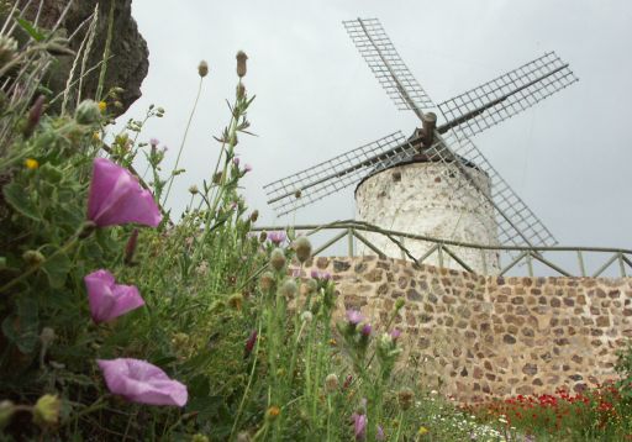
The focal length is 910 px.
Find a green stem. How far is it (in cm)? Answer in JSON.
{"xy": [184, 140], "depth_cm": 75.5}
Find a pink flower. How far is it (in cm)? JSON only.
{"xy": [142, 383], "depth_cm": 43.4}
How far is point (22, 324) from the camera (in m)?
0.456
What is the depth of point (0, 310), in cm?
47.8
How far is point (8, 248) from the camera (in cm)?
49.3
